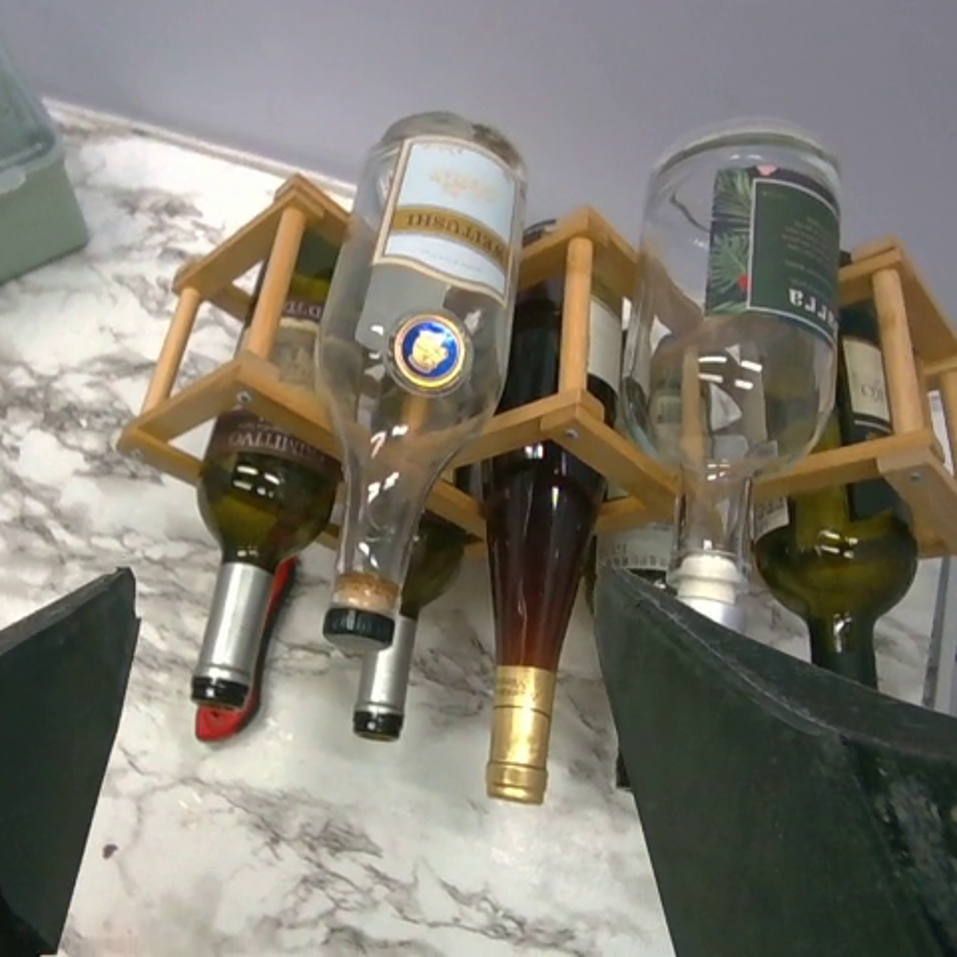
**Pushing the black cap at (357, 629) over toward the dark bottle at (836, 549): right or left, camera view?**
Right

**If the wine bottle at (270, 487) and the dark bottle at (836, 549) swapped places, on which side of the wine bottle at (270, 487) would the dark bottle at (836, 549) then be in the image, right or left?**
Left

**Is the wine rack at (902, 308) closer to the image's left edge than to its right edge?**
No

